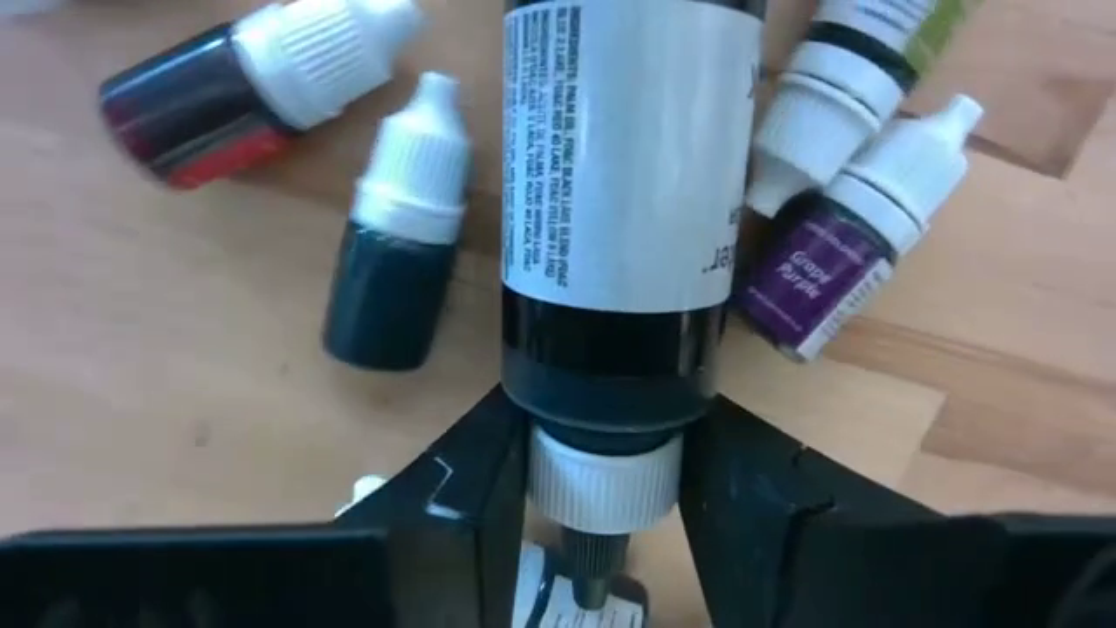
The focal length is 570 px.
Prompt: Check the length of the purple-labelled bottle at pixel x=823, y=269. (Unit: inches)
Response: Measured along its longest side, the purple-labelled bottle at pixel x=823, y=269 is about 1.9 inches.

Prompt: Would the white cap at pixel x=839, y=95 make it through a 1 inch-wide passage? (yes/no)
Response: Yes

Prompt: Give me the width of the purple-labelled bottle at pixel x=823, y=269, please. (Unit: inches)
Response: To grasp the purple-labelled bottle at pixel x=823, y=269, the gripper must open about 0.7 inches.

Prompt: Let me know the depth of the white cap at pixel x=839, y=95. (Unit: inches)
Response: By my estimate, the white cap at pixel x=839, y=95 is 3.2 inches from the camera.

